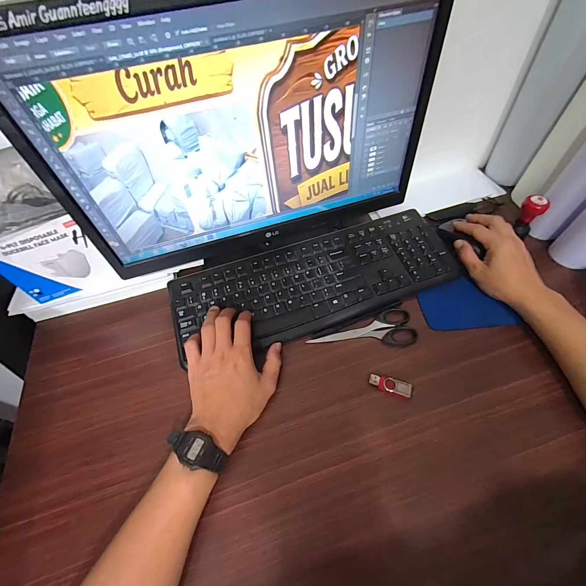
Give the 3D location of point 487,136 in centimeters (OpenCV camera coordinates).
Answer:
(38.1, -30.6, 57.1)

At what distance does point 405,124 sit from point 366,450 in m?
0.40

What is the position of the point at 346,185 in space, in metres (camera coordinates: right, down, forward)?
(0.075, -0.151, 0.409)

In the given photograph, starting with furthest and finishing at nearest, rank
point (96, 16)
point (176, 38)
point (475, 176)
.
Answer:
point (475, 176) > point (176, 38) > point (96, 16)

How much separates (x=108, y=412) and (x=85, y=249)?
218mm

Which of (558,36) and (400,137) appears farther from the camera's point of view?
(558,36)

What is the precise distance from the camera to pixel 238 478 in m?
0.33

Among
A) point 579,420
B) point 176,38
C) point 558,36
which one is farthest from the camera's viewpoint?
point 558,36

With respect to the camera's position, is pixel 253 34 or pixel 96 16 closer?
pixel 96 16

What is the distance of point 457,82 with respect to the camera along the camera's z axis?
536 mm

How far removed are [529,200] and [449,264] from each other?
161 mm

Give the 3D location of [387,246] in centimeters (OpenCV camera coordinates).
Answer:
(15.5, -7.5, 47.8)

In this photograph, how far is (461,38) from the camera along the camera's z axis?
50.8 centimetres

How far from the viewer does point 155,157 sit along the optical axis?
0.31 meters

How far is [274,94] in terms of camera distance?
0.30 meters

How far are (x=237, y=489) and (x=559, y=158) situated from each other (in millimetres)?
668

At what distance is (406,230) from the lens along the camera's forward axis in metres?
0.49

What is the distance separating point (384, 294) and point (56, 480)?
18.41 inches

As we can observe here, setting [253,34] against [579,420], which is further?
[579,420]

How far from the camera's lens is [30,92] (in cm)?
24.4

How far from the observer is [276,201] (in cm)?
39.4

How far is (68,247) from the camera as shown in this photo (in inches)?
14.99

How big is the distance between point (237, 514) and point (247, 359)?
16.3 centimetres
